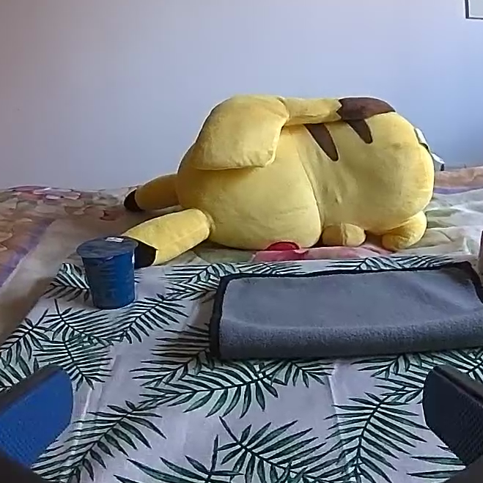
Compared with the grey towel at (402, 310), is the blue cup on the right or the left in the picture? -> Left
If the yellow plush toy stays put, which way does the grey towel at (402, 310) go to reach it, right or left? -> Left
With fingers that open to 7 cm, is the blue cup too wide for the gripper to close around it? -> No
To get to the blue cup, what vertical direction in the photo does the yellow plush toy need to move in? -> Down
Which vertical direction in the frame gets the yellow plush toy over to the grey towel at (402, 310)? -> Down
